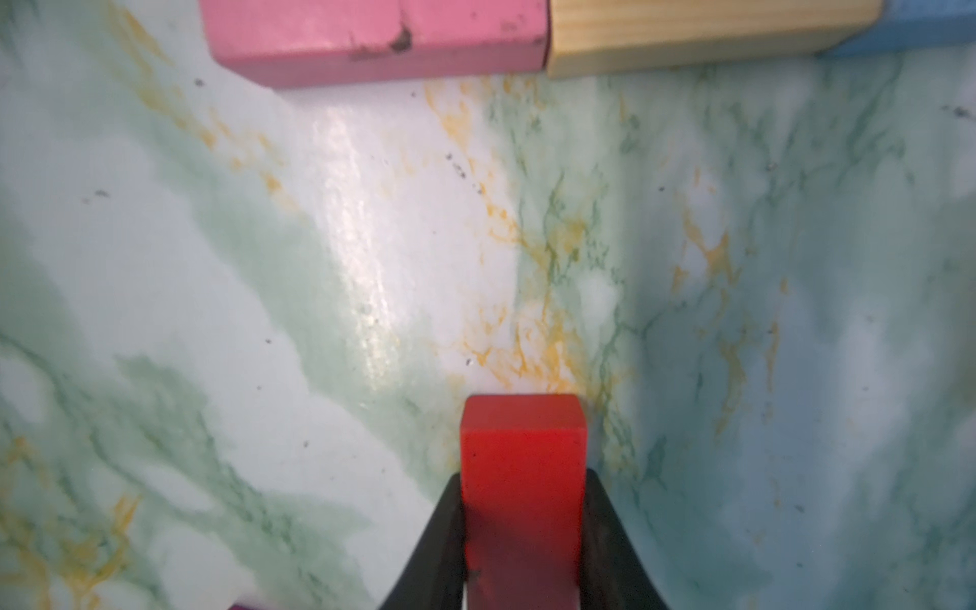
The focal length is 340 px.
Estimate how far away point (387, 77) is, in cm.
7.1
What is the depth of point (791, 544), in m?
0.105
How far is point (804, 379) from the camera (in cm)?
9.2
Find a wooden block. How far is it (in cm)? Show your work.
Pixel: (608, 34)
Endpoints: (551, 38), (844, 38)
Size in pixels = 844 − 551 = 293 px
True size ≈ 5.7 cm
Distance = focal length × true size ÷ size in pixels = 340 × 5.7 ÷ 293 = 6.6 cm
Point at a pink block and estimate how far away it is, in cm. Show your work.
Pixel: (286, 43)
Endpoints: (209, 43), (547, 43)
Size in pixels = 547 − 209 = 338 px
True size ≈ 5.9 cm
Distance = focal length × true size ÷ size in pixels = 340 × 5.9 ÷ 338 = 5.9 cm
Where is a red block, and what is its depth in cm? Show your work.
Pixel: (523, 435)
Endpoints: (463, 502), (582, 502)
Size in pixels = 582 − 463 = 119 px
True size ≈ 2.8 cm
Distance = focal length × true size ÷ size in pixels = 340 × 2.8 ÷ 119 = 8.0 cm
